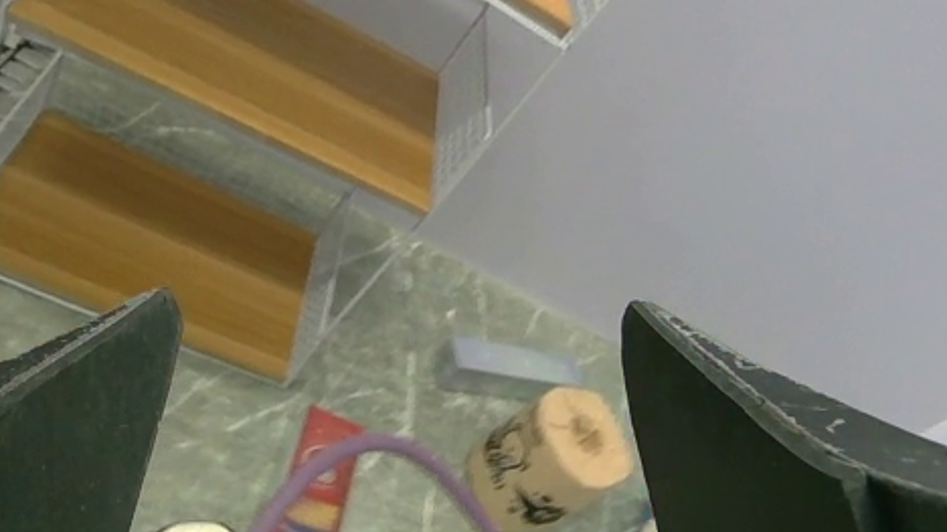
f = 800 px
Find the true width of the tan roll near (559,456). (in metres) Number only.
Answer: 0.096
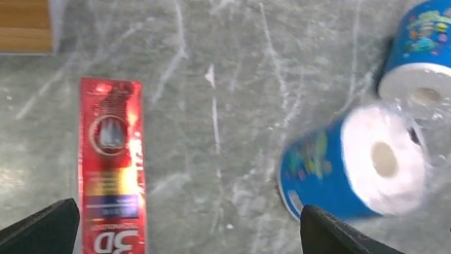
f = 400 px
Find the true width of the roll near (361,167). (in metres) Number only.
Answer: 0.099
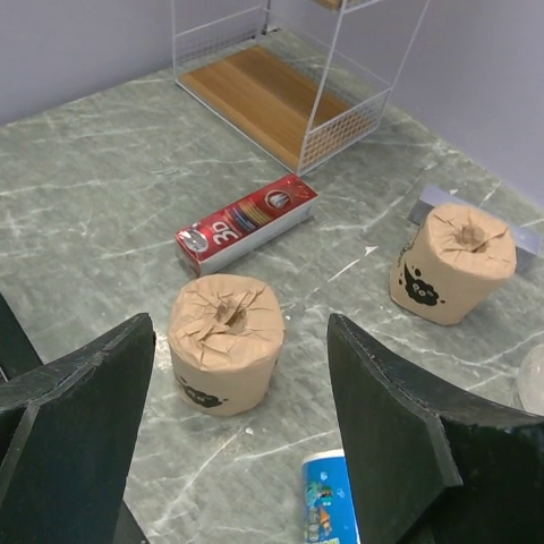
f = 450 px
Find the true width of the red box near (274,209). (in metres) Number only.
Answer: 0.063
